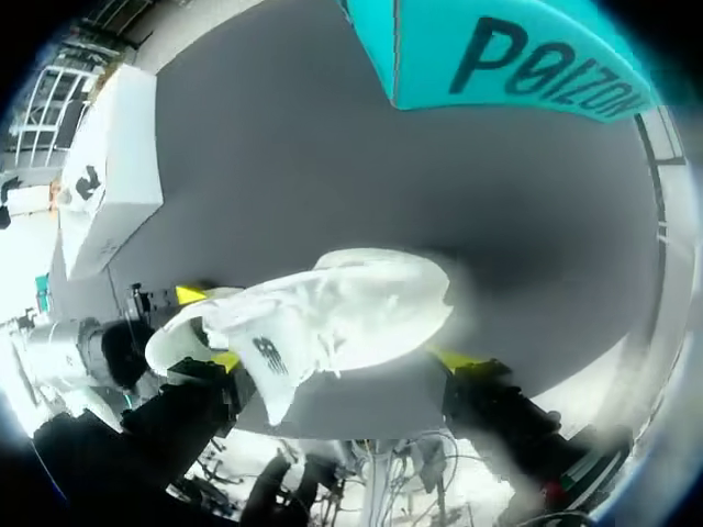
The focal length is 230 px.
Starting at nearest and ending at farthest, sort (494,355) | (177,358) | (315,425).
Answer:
(177,358) → (494,355) → (315,425)

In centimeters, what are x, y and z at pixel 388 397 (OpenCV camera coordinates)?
(5.3, 16.1, 24.8)

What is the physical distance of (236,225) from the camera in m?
0.235

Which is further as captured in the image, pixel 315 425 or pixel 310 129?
pixel 315 425

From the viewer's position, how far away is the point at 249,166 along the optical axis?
0.719 ft

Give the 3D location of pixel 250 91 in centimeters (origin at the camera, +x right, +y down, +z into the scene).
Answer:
(-11.0, -20.6, 20.0)

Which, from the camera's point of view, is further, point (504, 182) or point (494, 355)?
point (494, 355)

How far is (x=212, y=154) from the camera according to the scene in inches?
8.76

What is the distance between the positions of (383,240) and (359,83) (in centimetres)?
16.7

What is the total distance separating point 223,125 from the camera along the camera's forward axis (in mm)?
213

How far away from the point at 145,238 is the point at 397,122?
38.7 cm

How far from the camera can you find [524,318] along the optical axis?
0.203m

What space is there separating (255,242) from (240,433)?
6.580 ft

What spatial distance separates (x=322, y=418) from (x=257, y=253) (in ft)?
0.779

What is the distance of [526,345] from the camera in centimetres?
20.8

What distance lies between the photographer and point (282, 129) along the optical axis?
206mm

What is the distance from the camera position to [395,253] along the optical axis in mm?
196
